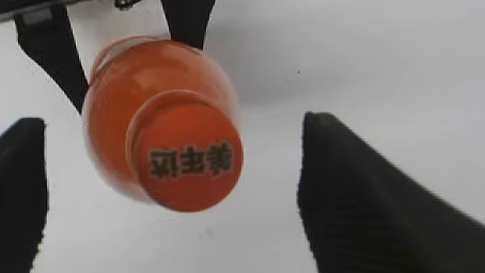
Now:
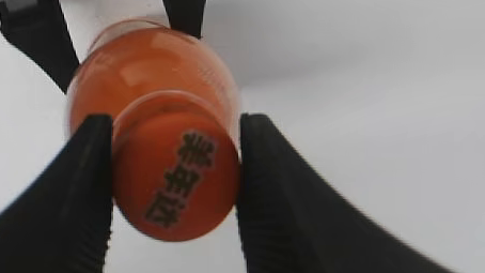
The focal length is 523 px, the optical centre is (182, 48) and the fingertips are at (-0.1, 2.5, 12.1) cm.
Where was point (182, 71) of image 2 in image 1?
[190, 75]
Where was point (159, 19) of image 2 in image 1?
[163, 37]
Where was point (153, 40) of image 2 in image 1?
[162, 50]
